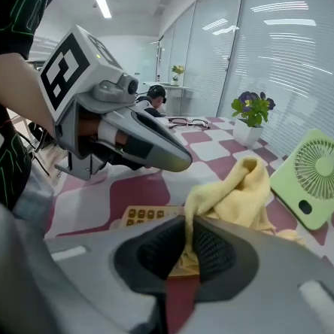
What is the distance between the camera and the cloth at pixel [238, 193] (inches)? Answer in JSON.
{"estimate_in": 4.5}
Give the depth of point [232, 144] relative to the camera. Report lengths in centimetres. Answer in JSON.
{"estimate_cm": 28.4}
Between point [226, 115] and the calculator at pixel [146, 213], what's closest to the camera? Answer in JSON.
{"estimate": "calculator at pixel [146, 213]"}
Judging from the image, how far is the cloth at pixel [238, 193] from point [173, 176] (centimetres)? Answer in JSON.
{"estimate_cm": 10.5}
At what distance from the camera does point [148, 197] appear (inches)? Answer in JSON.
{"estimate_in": 6.4}
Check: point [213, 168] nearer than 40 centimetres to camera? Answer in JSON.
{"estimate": true}
